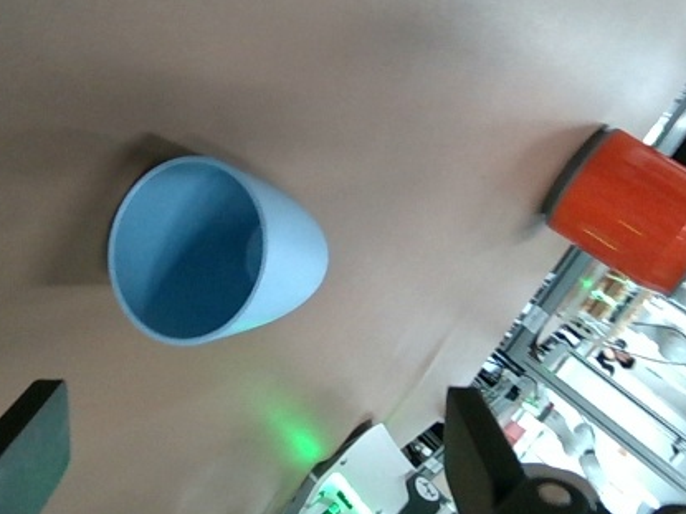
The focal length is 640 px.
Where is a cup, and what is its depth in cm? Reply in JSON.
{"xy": [207, 257], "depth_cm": 35.8}
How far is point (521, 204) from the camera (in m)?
0.874
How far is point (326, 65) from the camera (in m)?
0.343
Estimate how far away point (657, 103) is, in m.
1.219
